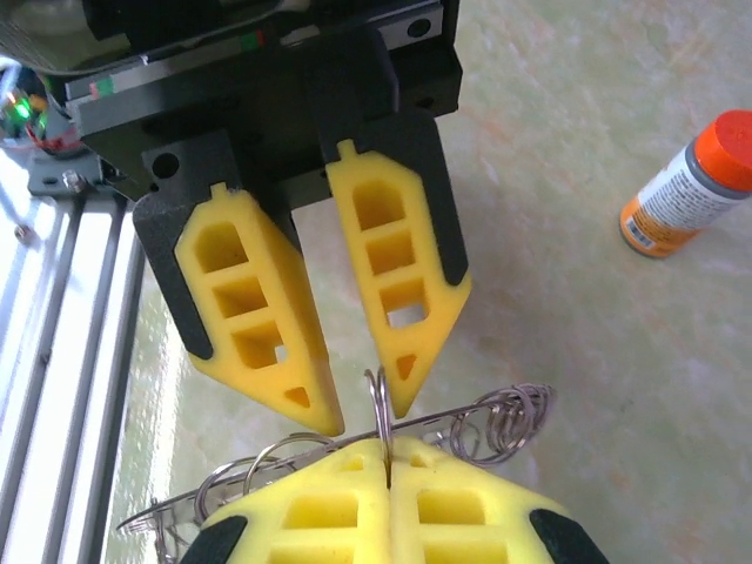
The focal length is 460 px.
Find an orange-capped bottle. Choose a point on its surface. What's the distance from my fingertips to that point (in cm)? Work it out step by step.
Where the fingertips would meet: pixel (387, 462), depth ≈ 9.3 cm
Orange-capped bottle: pixel (706, 181), depth ≈ 29.0 cm
Forward = object depth - fingertip depth = 29.0 - 9.3 = 19.7 cm
Right of the fingertips ≈ 20.8 cm
Down from the fingertips ≈ -10.1 cm
Straight-line distance = √(forward² + right² + down²) = √(19.7² + 20.8² + (-10.1)²) = 30.4 cm
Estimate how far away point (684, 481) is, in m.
0.298
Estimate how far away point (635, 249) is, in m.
0.365
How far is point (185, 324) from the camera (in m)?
0.104
